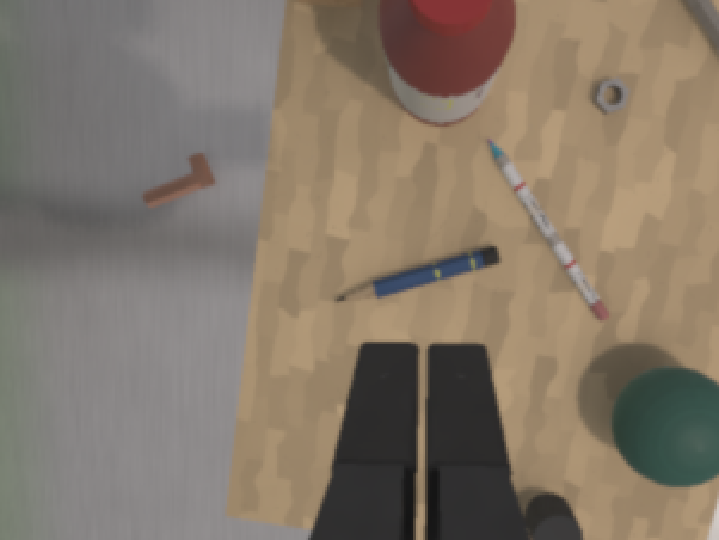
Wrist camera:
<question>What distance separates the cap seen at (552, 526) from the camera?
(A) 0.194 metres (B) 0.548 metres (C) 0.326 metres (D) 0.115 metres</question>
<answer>(C)</answer>
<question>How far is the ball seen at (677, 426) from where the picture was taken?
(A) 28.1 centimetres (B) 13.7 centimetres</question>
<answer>(A)</answer>
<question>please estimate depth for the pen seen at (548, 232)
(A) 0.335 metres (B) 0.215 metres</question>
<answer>(A)</answer>
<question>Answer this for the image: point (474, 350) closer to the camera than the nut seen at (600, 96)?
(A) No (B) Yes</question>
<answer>(B)</answer>
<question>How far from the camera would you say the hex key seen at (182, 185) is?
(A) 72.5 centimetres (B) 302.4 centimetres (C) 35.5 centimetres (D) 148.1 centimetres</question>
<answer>(C)</answer>
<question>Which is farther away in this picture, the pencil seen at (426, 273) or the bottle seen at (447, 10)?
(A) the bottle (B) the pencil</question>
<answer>(B)</answer>
